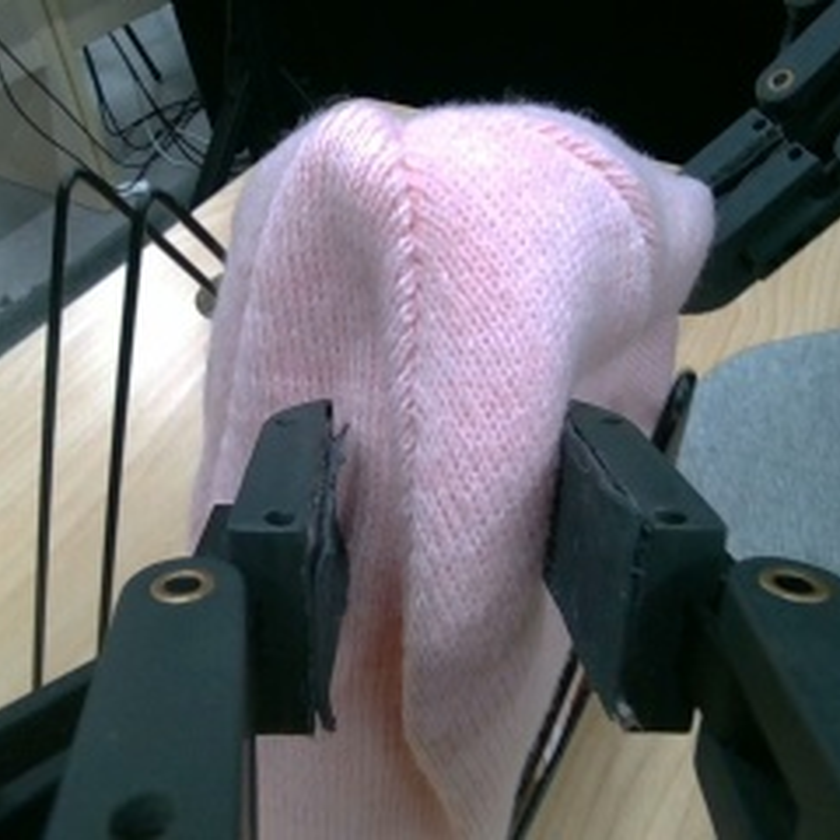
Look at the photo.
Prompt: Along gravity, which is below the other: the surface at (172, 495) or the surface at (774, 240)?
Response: surface at (172, 495)

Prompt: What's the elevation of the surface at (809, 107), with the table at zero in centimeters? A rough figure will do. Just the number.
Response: 19

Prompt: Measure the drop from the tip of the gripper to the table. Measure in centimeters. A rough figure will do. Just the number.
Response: 18

